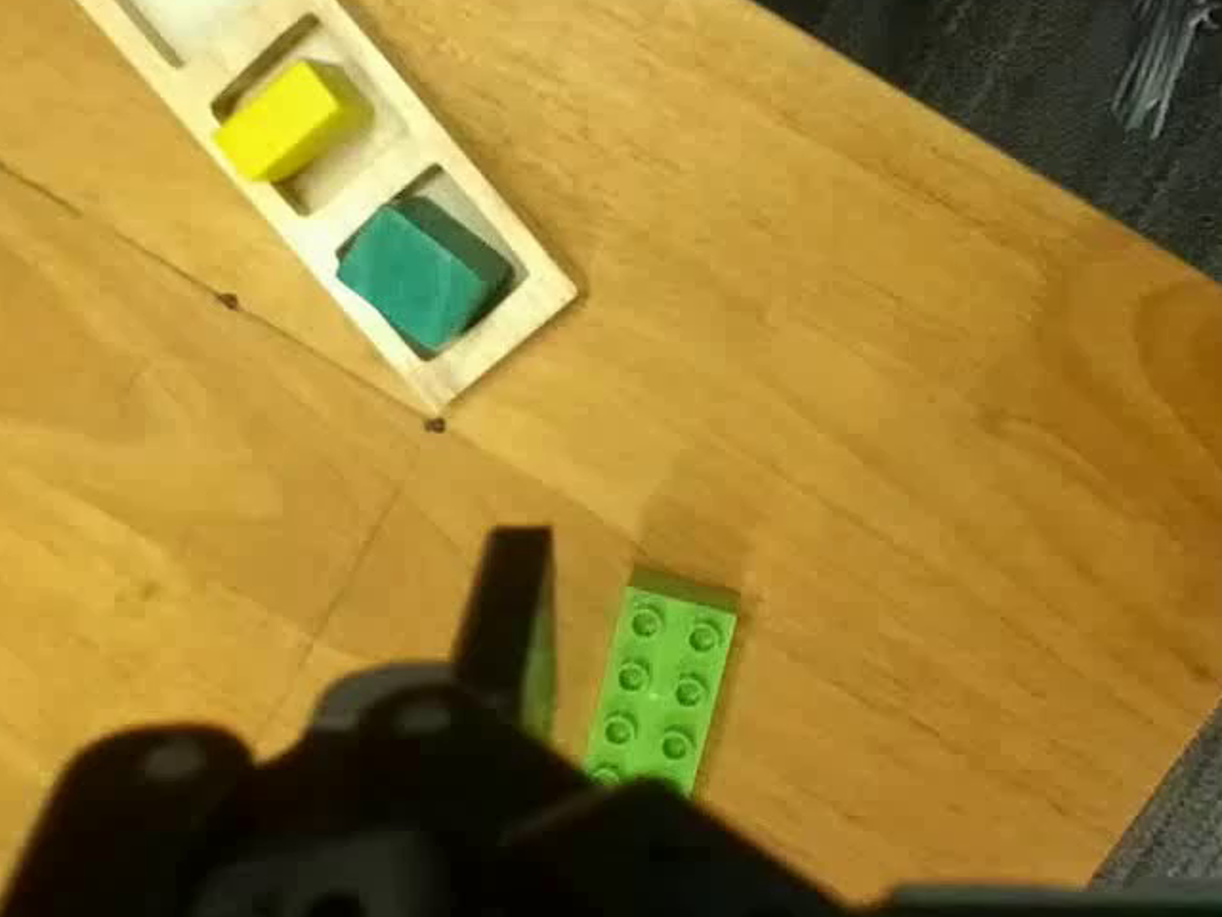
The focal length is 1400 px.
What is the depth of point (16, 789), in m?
0.427
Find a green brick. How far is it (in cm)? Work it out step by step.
Position in the image: (661, 682)
Edges: (605, 668), (720, 696)
Apparent span = √((720 − 605)² + (696 − 668)²) = 118 px
Real span ≈ 3.2 cm
Distance = focal length × real span ÷ apparent span = 1400 × 3.2 ÷ 118 = 38.0 cm
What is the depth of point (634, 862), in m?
0.090
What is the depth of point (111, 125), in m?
0.387
